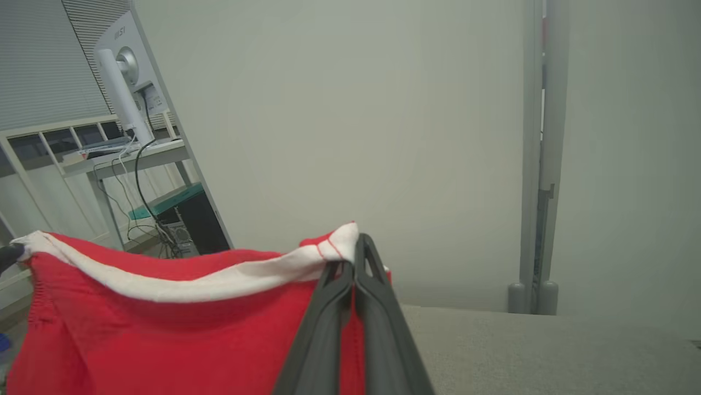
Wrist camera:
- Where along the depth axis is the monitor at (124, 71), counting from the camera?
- 95.5 cm
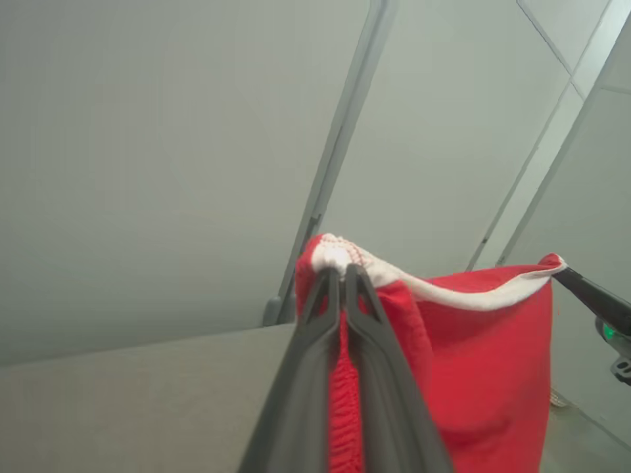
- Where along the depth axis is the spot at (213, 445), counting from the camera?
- 36.0 cm
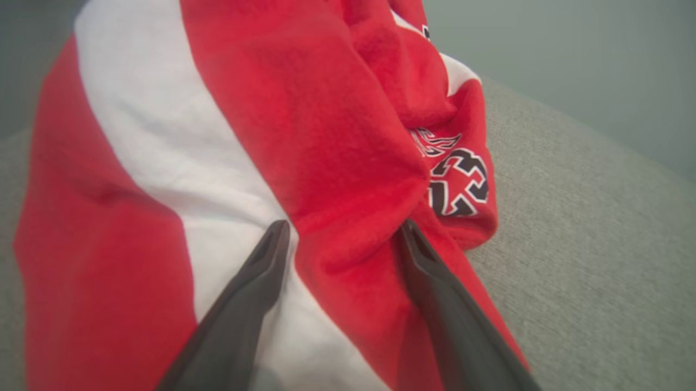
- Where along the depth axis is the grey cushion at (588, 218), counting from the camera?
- 15.3 cm
